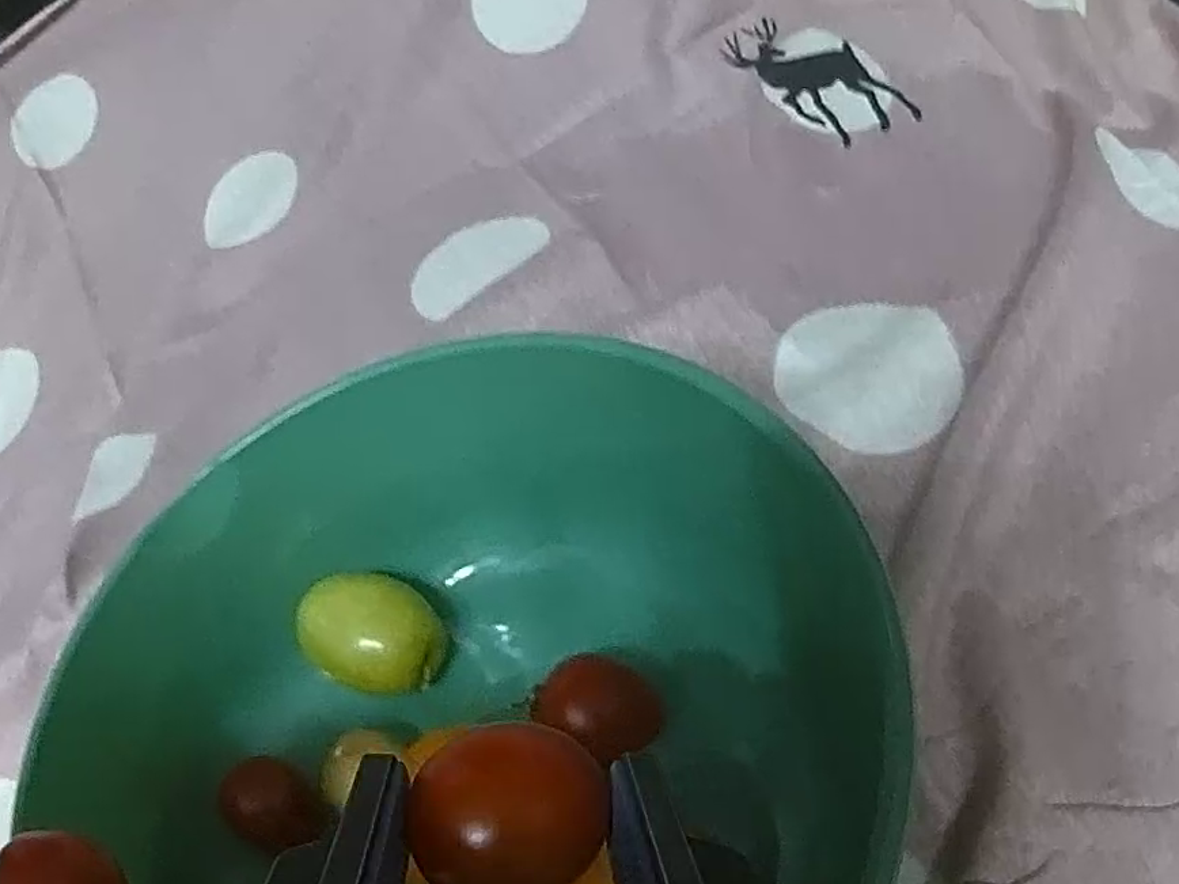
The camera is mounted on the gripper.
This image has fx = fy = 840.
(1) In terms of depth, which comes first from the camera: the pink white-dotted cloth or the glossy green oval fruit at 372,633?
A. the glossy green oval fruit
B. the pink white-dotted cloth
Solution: A. the glossy green oval fruit
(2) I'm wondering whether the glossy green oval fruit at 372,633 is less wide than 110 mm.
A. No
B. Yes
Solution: B. Yes
